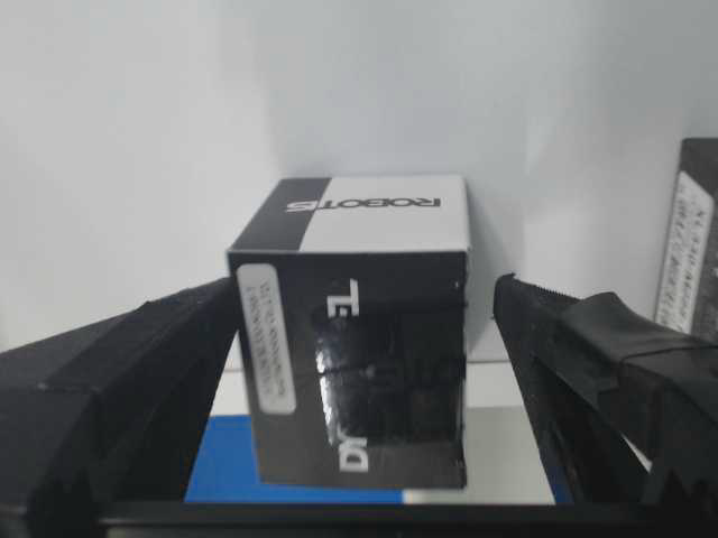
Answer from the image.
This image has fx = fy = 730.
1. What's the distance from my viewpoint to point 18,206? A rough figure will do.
Approximately 21 centimeters.
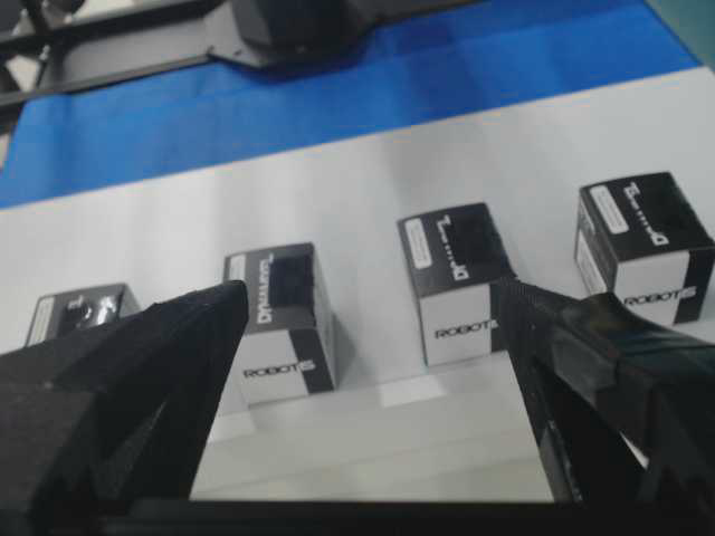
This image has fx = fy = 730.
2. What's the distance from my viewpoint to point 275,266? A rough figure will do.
Approximately 36 centimeters.
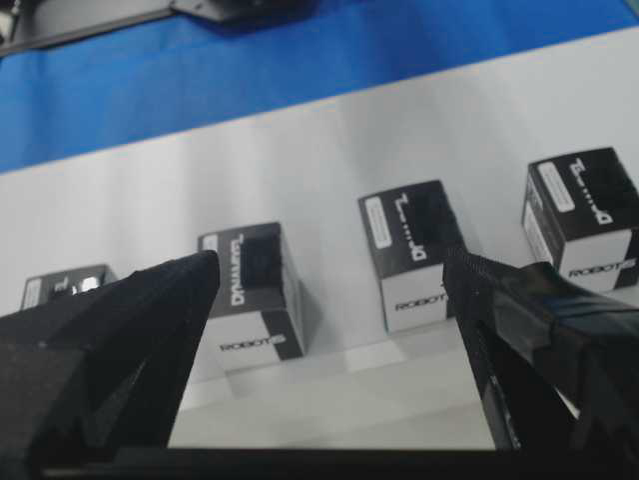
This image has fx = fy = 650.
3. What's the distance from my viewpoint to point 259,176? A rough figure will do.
Approximately 46 centimeters.
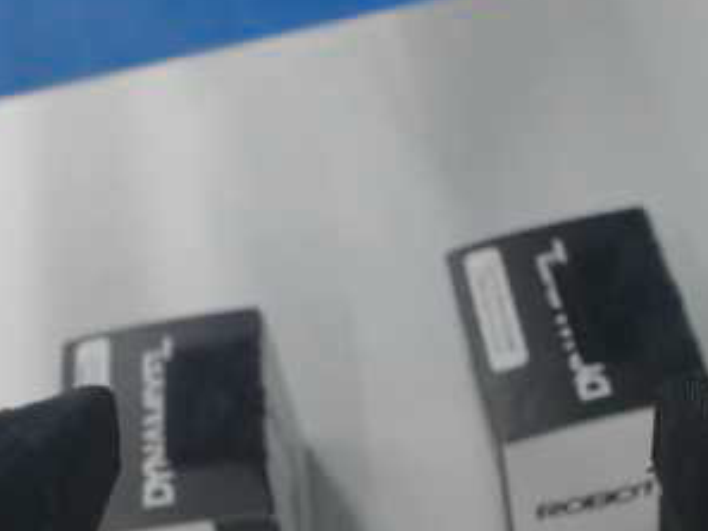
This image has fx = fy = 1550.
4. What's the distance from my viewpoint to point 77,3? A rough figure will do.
Approximately 67 centimeters.
